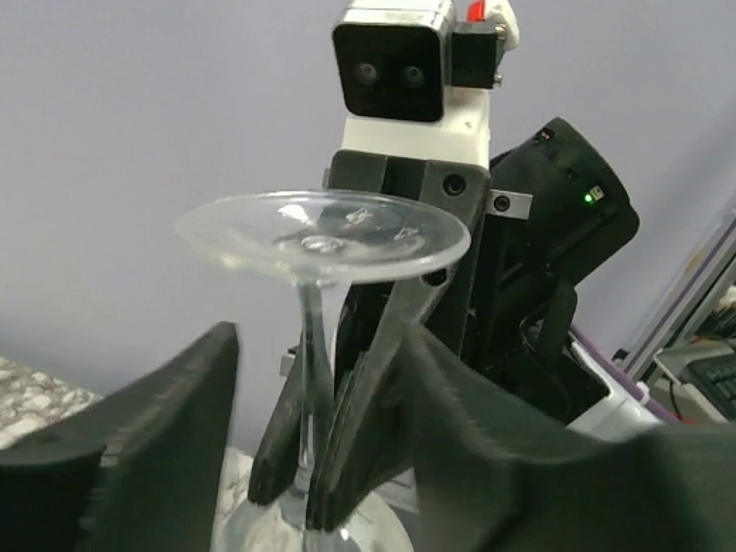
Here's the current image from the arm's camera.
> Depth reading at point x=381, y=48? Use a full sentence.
Point x=381, y=48 appears at a camera distance of 197 mm.
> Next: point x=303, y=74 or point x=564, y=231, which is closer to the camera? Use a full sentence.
Of point x=303, y=74 and point x=564, y=231, the lower depth value goes to point x=564, y=231.
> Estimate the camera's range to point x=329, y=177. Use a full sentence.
The camera sees point x=329, y=177 at a depth of 201 mm.
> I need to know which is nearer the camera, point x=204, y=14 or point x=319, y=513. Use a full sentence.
Of point x=204, y=14 and point x=319, y=513, the camera is closer to point x=319, y=513.
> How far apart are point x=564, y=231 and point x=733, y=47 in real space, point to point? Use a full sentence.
Measured point to point, point x=564, y=231 and point x=733, y=47 are 423 mm apart.
